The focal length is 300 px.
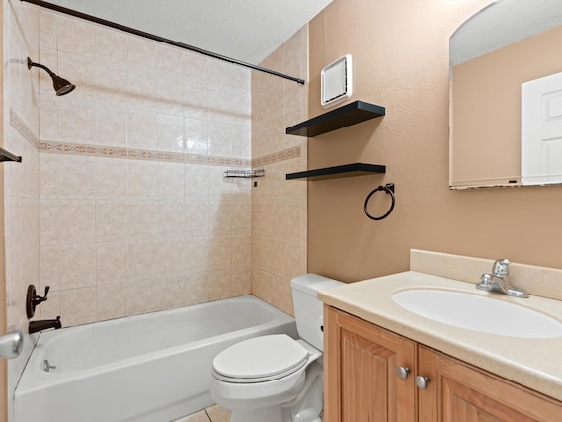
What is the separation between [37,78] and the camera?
188 centimetres

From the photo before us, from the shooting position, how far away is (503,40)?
1035mm

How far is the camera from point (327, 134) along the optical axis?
1818 mm

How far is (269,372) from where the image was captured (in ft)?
4.34

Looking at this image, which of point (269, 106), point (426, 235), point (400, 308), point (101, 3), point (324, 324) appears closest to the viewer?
point (400, 308)

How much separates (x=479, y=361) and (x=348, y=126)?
4.39 ft

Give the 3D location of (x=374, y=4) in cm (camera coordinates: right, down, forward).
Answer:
(48, -105, 150)

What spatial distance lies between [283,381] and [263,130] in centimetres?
187

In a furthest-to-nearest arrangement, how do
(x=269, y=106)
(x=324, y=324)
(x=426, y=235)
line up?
(x=269, y=106), (x=426, y=235), (x=324, y=324)

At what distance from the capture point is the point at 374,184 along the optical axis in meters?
1.51

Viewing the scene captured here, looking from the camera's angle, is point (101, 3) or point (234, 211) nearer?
point (101, 3)

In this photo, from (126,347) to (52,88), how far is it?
179 cm

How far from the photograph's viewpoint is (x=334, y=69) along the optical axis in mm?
1700

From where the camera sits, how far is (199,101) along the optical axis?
8.04ft

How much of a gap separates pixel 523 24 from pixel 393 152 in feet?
2.04

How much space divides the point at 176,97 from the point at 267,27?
876mm

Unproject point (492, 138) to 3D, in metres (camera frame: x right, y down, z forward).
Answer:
(0.77, -0.26, 1.07)

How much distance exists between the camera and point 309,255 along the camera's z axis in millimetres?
1984

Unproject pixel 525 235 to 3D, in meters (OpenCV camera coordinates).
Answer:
(0.82, 0.08, 0.98)

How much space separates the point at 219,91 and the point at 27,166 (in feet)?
4.84

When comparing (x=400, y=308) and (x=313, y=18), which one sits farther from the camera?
(x=313, y=18)

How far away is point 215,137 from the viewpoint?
99.9 inches
